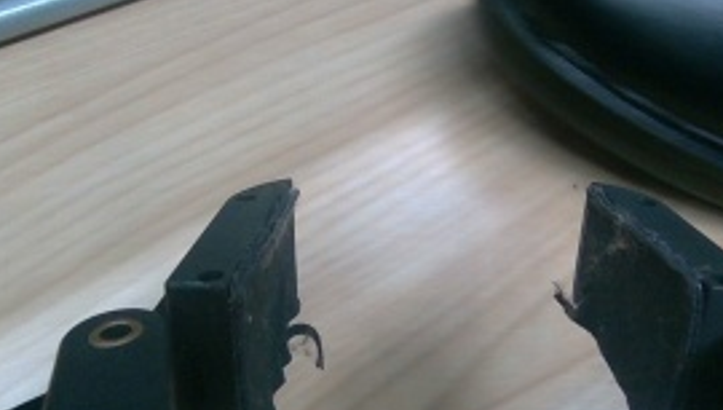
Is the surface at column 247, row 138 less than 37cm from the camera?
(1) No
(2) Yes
2

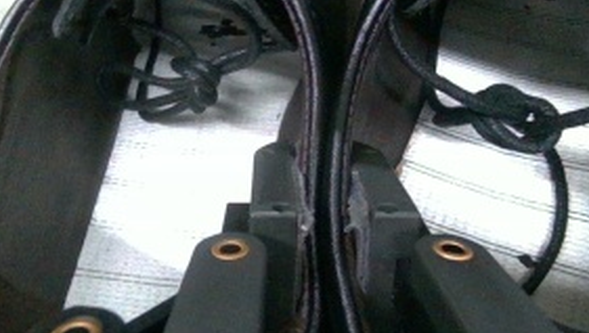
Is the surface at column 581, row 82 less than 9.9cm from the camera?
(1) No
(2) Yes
1

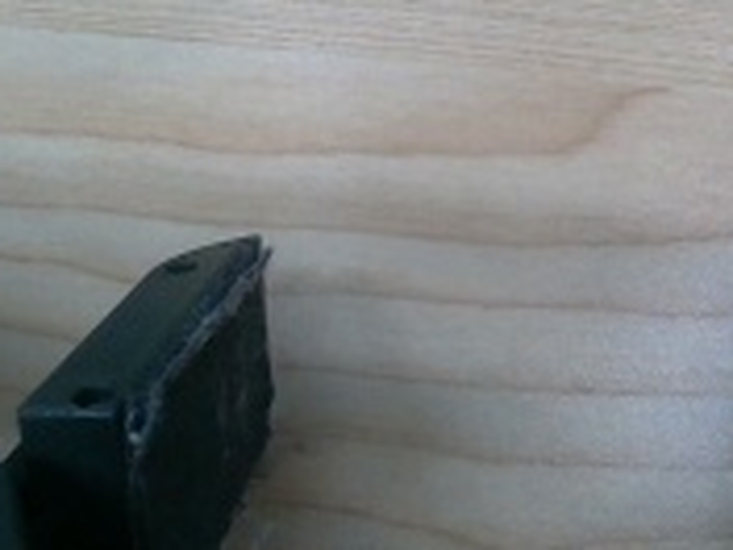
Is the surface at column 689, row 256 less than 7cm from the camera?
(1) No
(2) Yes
1

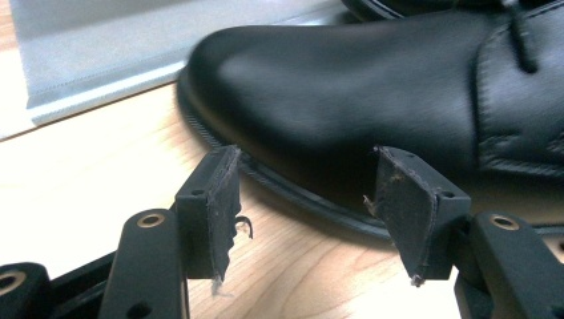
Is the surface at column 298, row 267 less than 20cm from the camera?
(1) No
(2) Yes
2

